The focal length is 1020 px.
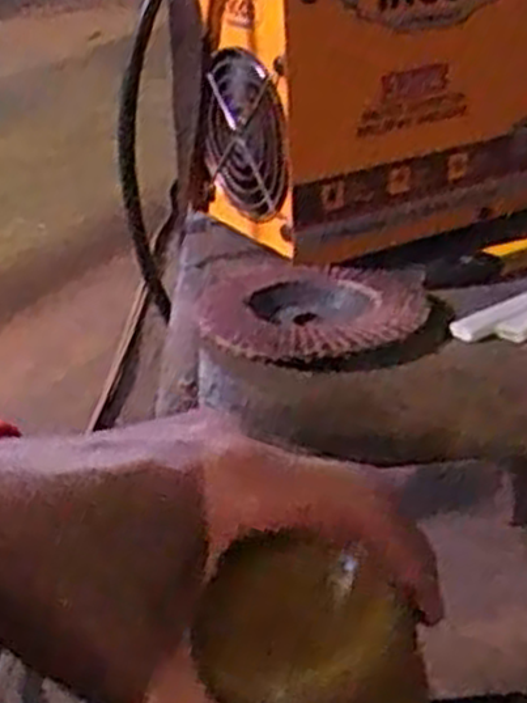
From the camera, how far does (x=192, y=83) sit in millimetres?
535

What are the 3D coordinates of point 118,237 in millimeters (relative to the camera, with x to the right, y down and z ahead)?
(-194, -152, 1352)

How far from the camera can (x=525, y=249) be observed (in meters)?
0.478

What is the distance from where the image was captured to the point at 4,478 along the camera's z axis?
276 mm

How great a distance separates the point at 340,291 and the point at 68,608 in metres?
0.225

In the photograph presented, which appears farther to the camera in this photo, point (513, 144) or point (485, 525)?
point (485, 525)

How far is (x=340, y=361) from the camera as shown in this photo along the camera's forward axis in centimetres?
39.8

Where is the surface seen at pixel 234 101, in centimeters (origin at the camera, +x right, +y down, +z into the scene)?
(-1.4, -12.4, 50.1)

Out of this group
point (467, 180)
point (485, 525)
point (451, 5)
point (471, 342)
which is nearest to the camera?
point (471, 342)

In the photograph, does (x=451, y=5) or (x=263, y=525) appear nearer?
(x=263, y=525)

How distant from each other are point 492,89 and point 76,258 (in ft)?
3.197

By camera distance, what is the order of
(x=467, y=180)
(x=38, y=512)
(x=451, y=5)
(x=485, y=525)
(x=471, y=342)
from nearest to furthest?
(x=38, y=512) → (x=471, y=342) → (x=451, y=5) → (x=467, y=180) → (x=485, y=525)

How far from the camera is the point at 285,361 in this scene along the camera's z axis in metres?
0.402

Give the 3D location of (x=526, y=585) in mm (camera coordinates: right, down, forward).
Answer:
(181, 160, 713)

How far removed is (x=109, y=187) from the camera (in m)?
1.955

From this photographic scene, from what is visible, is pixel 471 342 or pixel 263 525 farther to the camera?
pixel 471 342

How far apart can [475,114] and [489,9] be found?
0.168 feet

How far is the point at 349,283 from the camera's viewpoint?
1.512 feet

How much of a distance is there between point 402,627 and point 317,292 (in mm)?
198

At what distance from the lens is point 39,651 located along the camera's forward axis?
0.895 ft

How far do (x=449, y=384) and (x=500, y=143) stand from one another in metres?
0.190

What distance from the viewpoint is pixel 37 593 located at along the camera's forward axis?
0.878 ft

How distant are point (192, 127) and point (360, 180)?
0.372ft
